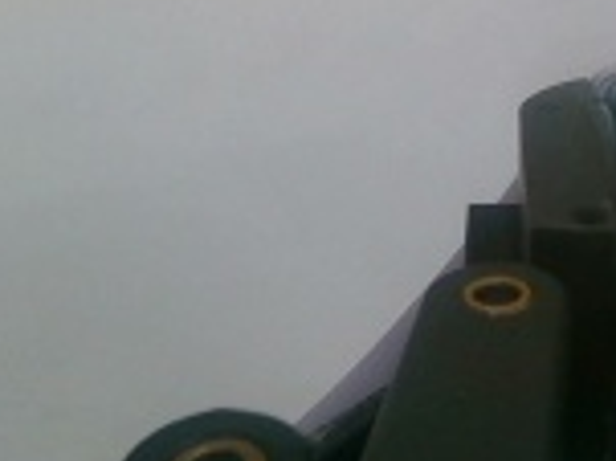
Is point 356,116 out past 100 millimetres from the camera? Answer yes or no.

Yes

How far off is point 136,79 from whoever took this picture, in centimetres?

26.0 centimetres

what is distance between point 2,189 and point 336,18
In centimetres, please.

11.7 centimetres

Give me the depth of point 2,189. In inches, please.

9.1 inches

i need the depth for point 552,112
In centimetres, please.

10.7 centimetres

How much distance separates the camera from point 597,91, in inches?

4.5 inches

